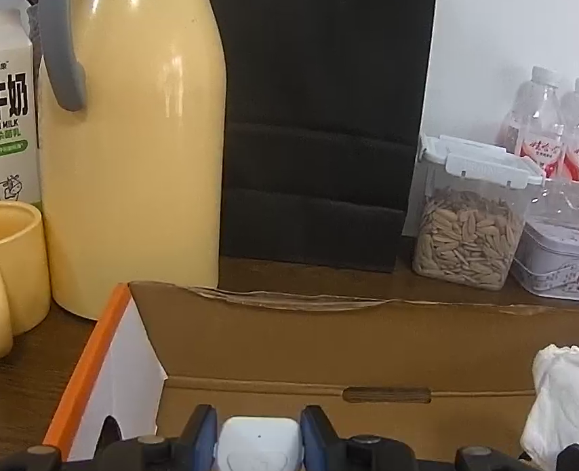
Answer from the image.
Is the distance from the camera to the surface at (337,395) greater than the distance to the surface at (385,46)? Write 1 for yes and 0 for no.
=> 0
Judging by depth only, is the surface at (578,87) nearer to the viewer than the surface at (469,180)? Write 1 for yes and 0 for no.
=> 0
Work out how far the surface at (393,144) is from the camera's viewpoint. Give it in m. Just the number.
=> 0.45
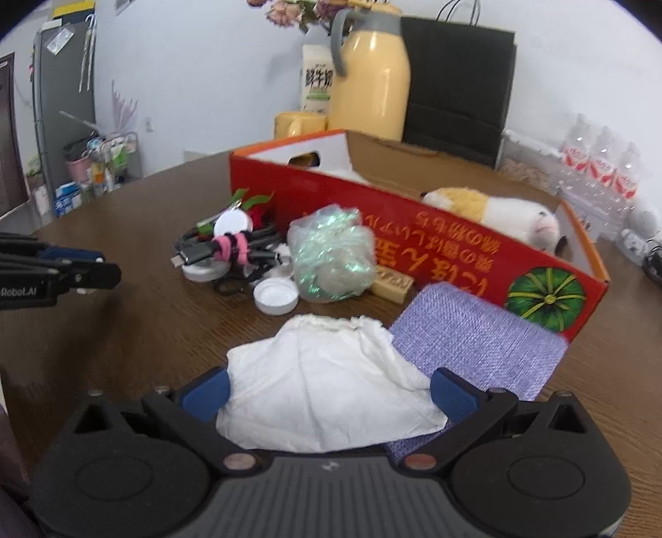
Is the distance from the camera to the surface at (245,215) greater than the distance to the surface at (508,185)? Write 1 for yes and 0 for no.
=> 0
Judging by depth only, is the surface at (164,162) nearer to the viewer than the surface at (323,57)? Write 1 for yes and 0 for no.
=> 0
Work out how far the surface at (505,306) is from the camera's viewpoint. Give it in m. Just the number.
=> 0.20
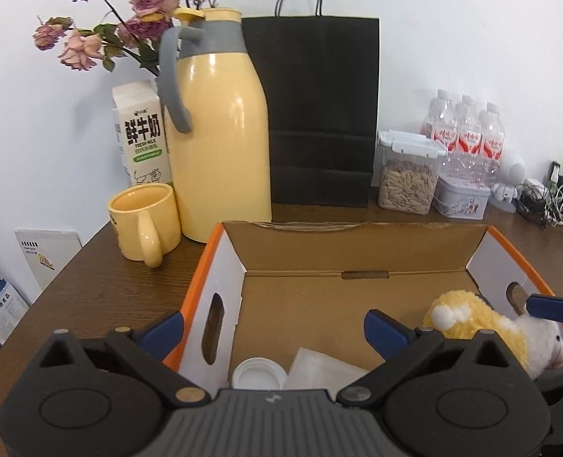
Is the distance from the camera to the surface at (396,255) greater than the distance to the surface at (393,366)? Write 1 for yes and 0 for no.
=> 1
Judging by depth only, is the surface at (296,291) nearer to the viewer than the surface at (338,14)? Write 1 for yes and 0 for no.
=> 1
Work out how far the surface at (472,176) is from the camera's viewpoint. Give it in m. Just the number.
=> 0.49
